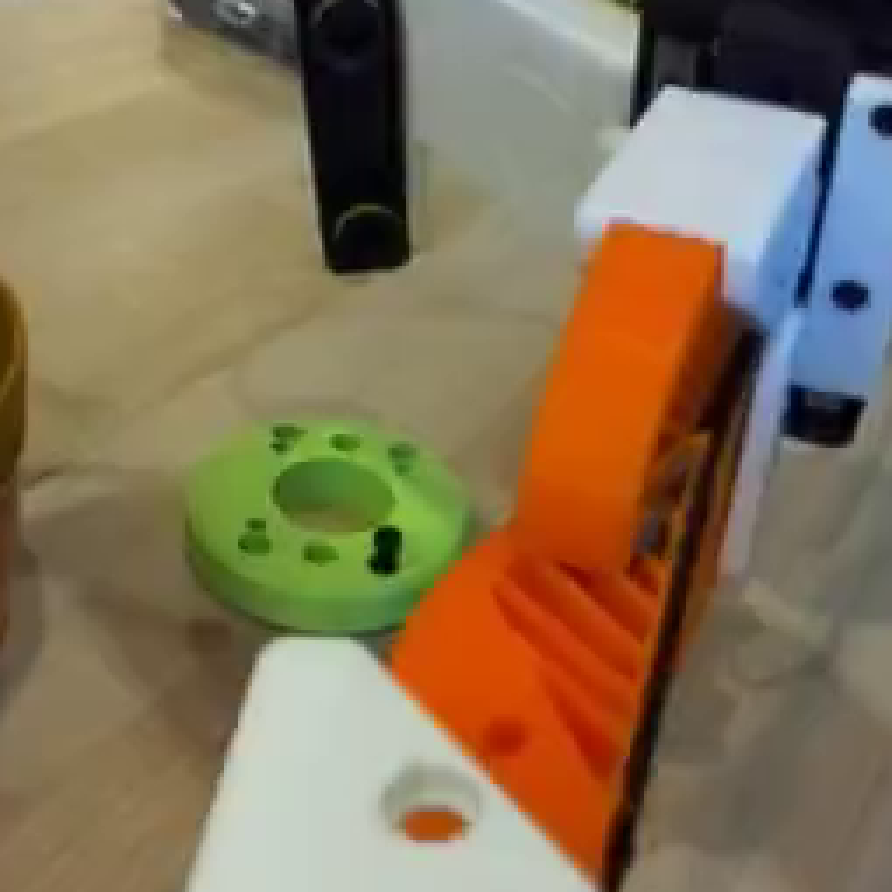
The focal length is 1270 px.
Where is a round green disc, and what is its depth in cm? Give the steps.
Pixel: (327, 501)
Edge pixels: (187, 526), (466, 526)
Apparent size = 466 - 187 = 279 px
True size: about 8.4 cm
Depth = focal length * true size / apparent size = 1270 * 8.4 / 279 = 38.2 cm
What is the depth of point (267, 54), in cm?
72.0
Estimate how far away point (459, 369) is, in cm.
51.2
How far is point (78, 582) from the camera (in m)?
0.376
